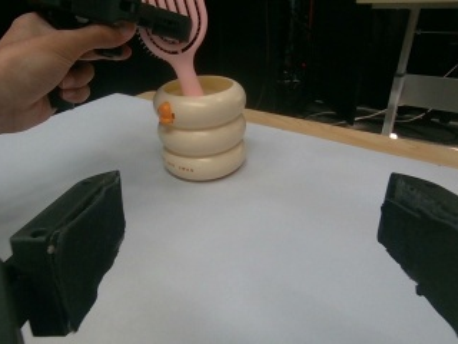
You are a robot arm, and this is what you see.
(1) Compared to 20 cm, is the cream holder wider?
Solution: No
